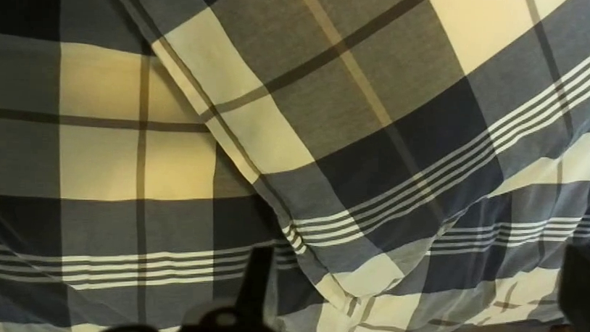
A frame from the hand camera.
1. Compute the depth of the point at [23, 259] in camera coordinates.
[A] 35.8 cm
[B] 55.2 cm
B
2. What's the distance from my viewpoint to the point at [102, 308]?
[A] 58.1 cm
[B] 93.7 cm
A
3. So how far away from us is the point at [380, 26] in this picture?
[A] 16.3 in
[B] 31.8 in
A
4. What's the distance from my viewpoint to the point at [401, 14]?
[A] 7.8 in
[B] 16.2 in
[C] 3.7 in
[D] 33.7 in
B
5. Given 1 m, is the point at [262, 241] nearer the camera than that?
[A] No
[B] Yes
B
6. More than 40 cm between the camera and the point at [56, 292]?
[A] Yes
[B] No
A
